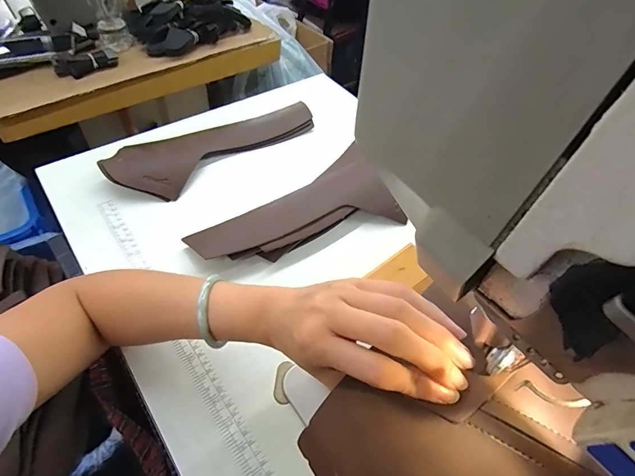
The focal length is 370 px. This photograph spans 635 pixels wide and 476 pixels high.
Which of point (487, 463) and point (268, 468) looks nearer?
point (487, 463)

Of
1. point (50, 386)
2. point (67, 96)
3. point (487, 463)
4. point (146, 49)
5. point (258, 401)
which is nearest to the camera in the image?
point (487, 463)

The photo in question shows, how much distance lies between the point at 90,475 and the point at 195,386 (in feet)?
0.766

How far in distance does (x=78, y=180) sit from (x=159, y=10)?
1.220ft

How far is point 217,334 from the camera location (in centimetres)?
29.3

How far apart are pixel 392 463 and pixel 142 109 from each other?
80.9 centimetres

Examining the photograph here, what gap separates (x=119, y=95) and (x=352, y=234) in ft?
1.574

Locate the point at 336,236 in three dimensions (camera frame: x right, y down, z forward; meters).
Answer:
(0.023, -0.002, 0.502)

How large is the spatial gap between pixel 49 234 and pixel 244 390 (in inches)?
20.26

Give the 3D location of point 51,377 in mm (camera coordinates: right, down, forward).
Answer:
(-208, 109, 276)

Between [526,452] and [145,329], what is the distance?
28.4cm

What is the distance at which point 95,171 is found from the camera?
503mm

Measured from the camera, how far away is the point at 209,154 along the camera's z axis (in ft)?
1.770

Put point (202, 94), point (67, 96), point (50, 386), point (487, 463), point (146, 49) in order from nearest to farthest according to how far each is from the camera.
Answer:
1. point (487, 463)
2. point (50, 386)
3. point (67, 96)
4. point (146, 49)
5. point (202, 94)

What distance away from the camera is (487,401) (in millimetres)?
202

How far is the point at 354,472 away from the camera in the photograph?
198 mm

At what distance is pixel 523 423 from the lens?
19.6 cm

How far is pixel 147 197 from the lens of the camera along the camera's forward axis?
1.594 feet

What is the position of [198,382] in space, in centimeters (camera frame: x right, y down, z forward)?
(-12.0, 14.4, 36.5)

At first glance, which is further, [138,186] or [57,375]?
[138,186]

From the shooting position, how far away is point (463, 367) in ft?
0.678

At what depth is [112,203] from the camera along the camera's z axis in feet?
1.564
